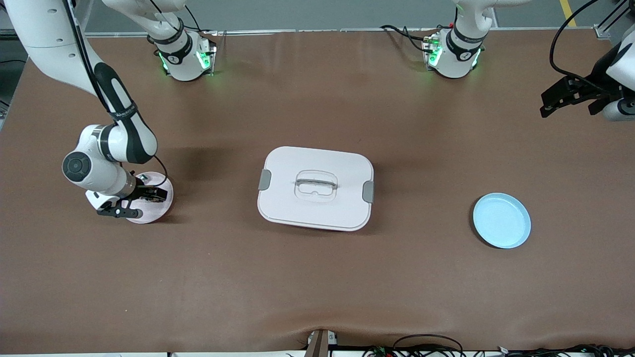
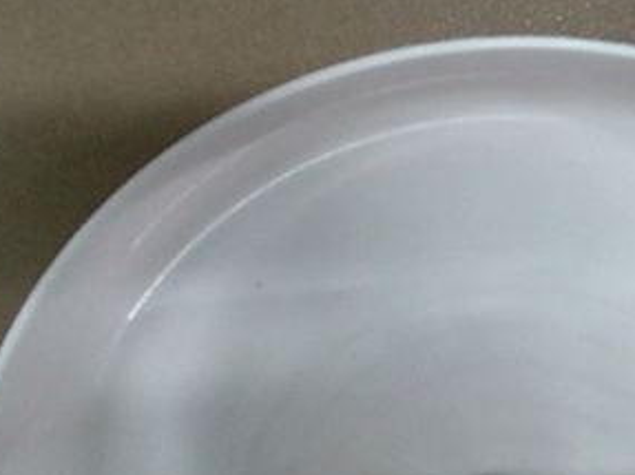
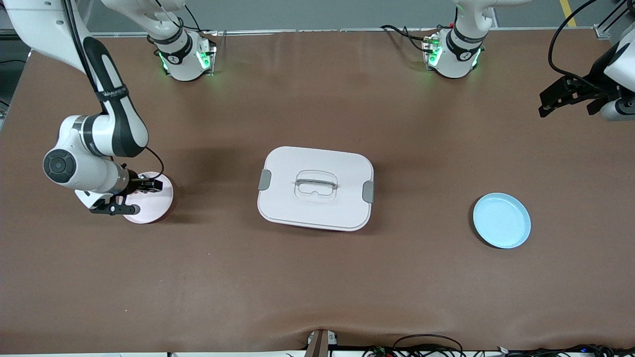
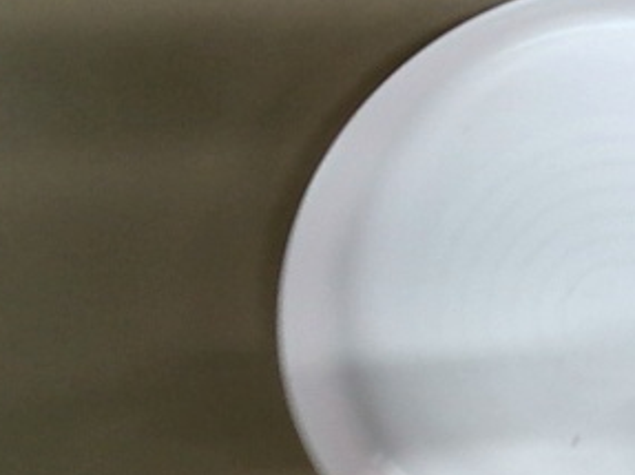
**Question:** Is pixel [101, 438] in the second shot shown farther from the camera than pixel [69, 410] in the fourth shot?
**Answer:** Nope

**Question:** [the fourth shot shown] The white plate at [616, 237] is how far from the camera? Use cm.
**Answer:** 22.5 centimetres

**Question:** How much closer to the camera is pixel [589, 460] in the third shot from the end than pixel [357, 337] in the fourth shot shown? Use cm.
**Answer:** 9.3 centimetres

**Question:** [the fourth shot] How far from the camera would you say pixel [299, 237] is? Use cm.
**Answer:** 22.3 centimetres

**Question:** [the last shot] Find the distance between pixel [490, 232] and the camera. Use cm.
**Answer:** 23.0 centimetres

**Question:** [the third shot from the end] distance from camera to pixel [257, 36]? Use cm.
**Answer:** 14.6 centimetres

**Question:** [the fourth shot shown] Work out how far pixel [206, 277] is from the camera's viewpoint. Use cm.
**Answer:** 24.8 centimetres

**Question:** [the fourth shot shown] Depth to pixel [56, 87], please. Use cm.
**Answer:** 23.9 centimetres

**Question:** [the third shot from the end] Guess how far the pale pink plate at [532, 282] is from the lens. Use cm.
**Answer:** 14.2 centimetres

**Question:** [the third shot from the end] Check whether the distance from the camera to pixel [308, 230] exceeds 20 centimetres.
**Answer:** Nope

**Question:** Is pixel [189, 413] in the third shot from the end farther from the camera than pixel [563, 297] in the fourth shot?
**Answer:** Nope

